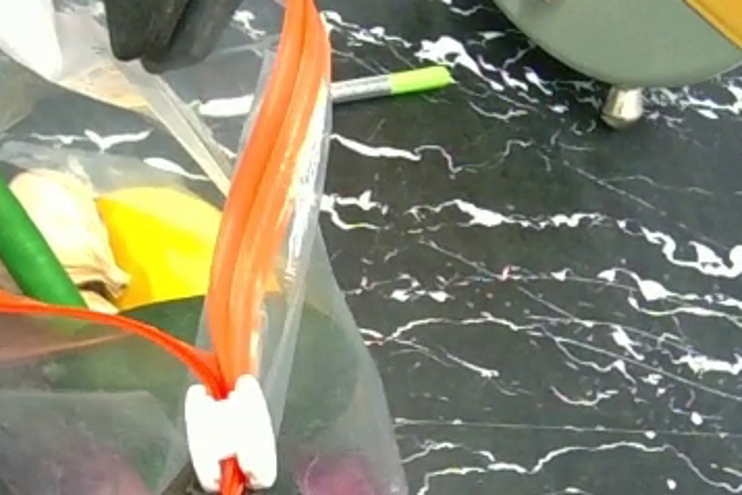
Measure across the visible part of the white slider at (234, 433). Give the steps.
Real size ≈ 1.3 cm
Opposite edges: (187, 440), (273, 429)
Size in pixels = √((273 - 187)² + (440 - 429)²) = 87 px
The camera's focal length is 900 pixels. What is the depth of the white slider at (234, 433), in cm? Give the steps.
Distance from the camera = focal length · real size / size in pixels = 900 · 1.3 / 87 = 13.4 cm
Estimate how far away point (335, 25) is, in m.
0.520
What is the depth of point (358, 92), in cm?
49.1
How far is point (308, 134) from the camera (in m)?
0.145
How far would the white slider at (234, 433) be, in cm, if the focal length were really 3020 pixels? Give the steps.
Distance from the camera = focal length · real size / size in pixels = 3020 · 1.3 / 87 = 45.1 cm
